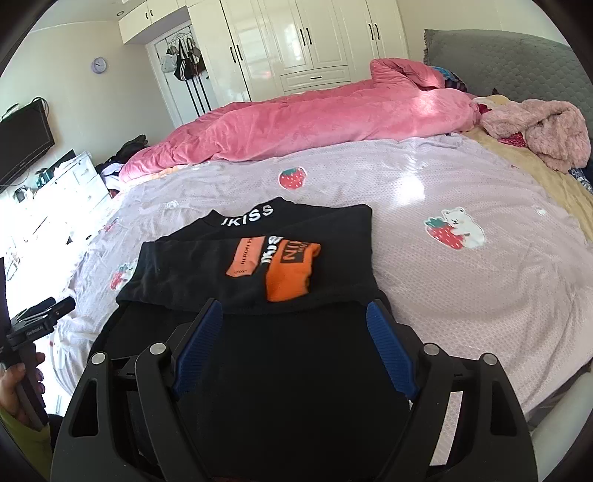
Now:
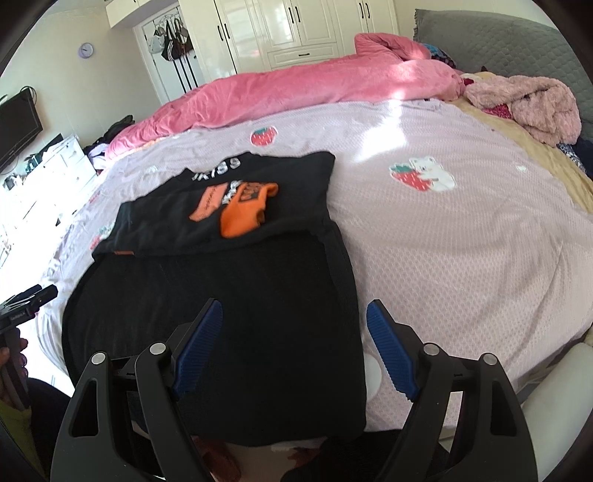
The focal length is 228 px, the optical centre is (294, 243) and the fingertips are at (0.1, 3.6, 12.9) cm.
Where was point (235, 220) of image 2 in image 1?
[281, 284]
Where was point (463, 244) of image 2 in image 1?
[493, 306]
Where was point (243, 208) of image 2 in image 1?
[287, 270]
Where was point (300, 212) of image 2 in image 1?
[348, 280]
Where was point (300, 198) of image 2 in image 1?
[344, 262]
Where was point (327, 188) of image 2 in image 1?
[371, 251]
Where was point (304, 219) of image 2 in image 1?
[354, 289]
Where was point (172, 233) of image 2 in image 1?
[210, 292]
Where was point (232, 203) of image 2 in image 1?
[274, 263]
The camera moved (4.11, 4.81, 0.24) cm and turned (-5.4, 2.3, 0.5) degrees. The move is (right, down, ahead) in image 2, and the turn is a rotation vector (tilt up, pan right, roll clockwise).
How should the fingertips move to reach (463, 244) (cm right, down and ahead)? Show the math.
Match in image 1: (493, 306)
Lens distortion: too large to triangulate
Estimated depth ≈ 17.7 cm
Right of the camera ≈ 16.3 cm
Down from the camera ≈ 0.0 cm
Offset = (right, down, depth) - fingertips = (16.3, 0.0, 17.7) - (0.1, 3.6, 12.9) = (16.2, -3.6, 4.8) cm
If I closed now, would that point be between the fingertips? no
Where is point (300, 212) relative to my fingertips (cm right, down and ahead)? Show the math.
Match in image 1: (348, 280)
Lens distortion: small
Corrected for the turn = (348, 280) rotated by (5.4, -2.3, -0.5) degrees = (338, 258)
Shift in y = 258 - 212 = 46 px
Pixels from centre = 258 - 243 = 15 px
Depth = (focal length × move down - pixels from centre × move ahead) / shift = (228 × 4.81 - 15 × 0.24) / 46 = (1096.68 - 3.6) / 46 = 1093.08 / 46 = 23.8 cm
Right of the camera = (x - centre x) × depth / focal length = (300 - 294) × 23.8 / 228 = 0.6 cm
Down from the camera = (y - centre y) × depth / focal length = (212 - 243) × 23.8 / 228 = -3.2 cm
Offset = (right, down, depth) - fingertips = (0.6, -3.2, 23.8) - (0.1, 3.6, 12.9) = (0.5, -6.8, 10.9) cm
If I closed now, would that point be between the fingertips? no
